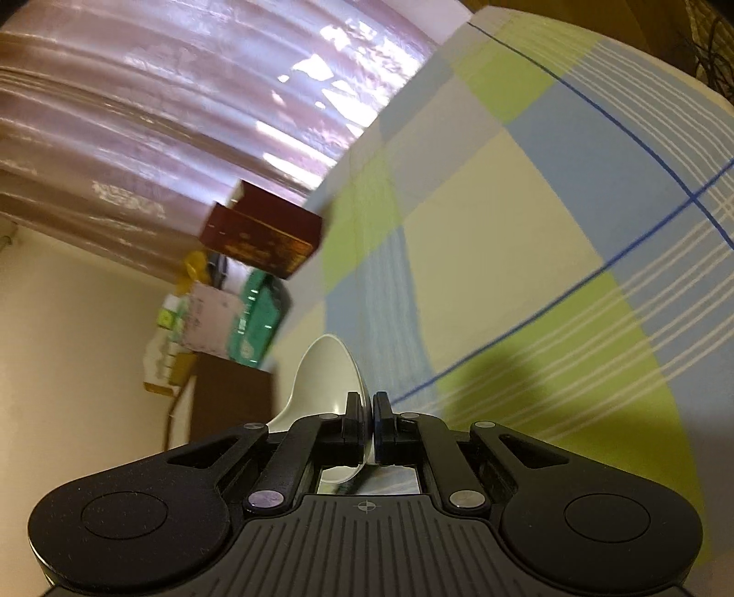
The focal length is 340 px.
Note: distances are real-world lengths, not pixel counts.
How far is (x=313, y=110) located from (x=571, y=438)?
57.36 inches

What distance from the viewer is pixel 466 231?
269 mm

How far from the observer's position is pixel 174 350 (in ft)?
3.86

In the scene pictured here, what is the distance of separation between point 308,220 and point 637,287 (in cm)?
45.5

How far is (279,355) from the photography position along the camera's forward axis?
0.51 meters

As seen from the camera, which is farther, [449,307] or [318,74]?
[318,74]

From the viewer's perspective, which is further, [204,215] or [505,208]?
[204,215]

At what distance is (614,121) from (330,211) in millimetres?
416

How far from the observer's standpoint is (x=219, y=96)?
1.09 meters

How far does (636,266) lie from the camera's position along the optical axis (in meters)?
0.15

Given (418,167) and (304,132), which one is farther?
(304,132)

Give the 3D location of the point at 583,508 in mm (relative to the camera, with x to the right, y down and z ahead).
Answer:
(41, 36, 46)

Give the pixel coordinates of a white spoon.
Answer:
[321, 377]

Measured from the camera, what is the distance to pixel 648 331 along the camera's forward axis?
13.4 centimetres

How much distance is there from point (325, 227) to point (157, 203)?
1.41m

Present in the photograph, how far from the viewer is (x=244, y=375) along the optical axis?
1.535 feet

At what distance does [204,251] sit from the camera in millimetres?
1629

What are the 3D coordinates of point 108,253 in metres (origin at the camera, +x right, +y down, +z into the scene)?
(-1.519, -0.356, 1.561)
